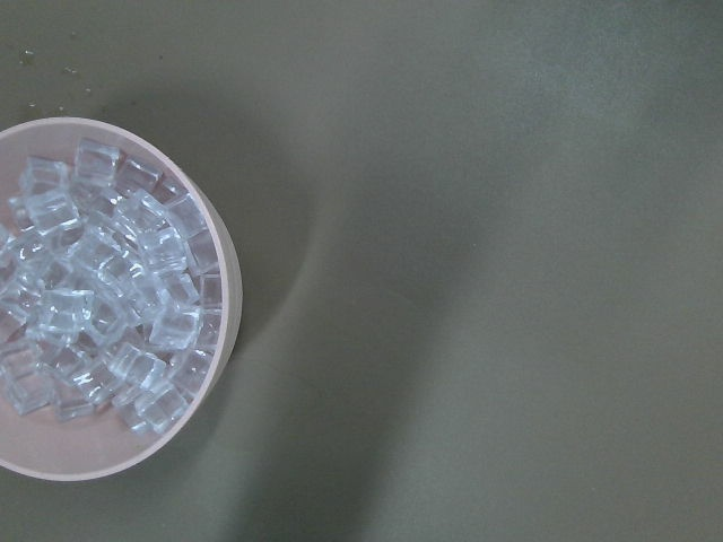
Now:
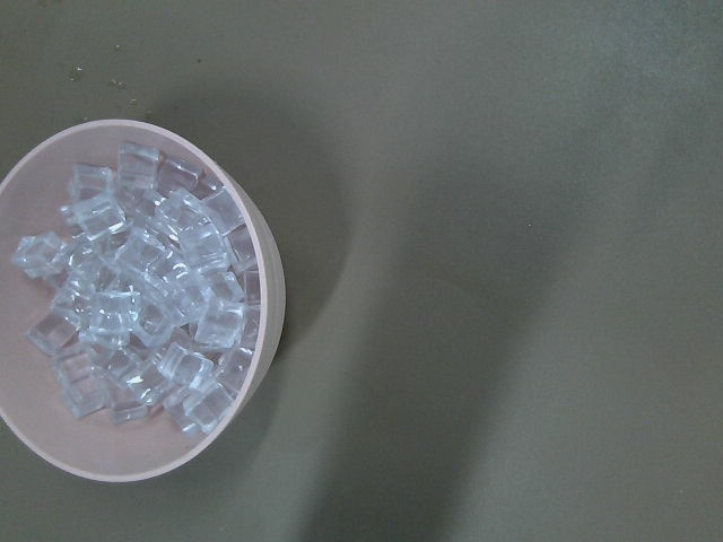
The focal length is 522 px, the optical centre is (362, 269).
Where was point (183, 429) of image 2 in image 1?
[132, 428]
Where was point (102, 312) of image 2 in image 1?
[53, 309]
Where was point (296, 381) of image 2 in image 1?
[246, 381]
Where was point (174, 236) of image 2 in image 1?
[131, 236]
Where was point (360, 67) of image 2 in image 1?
[324, 80]
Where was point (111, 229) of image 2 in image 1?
[64, 225]
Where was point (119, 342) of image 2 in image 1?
[67, 340]
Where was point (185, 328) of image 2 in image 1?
[140, 328]
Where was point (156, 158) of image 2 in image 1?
[116, 157]
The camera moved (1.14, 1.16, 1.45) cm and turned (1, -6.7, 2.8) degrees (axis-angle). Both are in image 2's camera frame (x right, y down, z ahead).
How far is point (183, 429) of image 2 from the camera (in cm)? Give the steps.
Match in image 1: (132, 428)
Lens distortion: small
With the camera's turn undone = (132, 428) rotated by (-1, 6.7, -2.8) degrees = (208, 440)
Disparity in x = 208 - 183 = 25 px
Pixels from centre = 208 - 362 = -154 px
Depth = (focal length · move right - pixels from centre · move ahead) / disparity = (522 · 1.14 - (-154) · 1.45) / 25 = (595.08 - (-223.3)) / 25 = 818.38 / 25 = 32.7 cm
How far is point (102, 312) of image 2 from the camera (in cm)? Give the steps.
Match in image 1: (53, 309)
Lens distortion: small
With the camera's turn undone = (53, 309) rotated by (-1, 6.7, -2.8) degrees = (132, 328)
Disparity in x = 132 - 102 = 30 px
Pixels from centre = 132 - 362 = -230 px
Depth = (focal length · move right - pixels from centre · move ahead) / disparity = (522 · 1.14 - (-230) · 1.45) / 30 = (595.08 - (-333.5)) / 30 = 928.58 / 30 = 31.0 cm
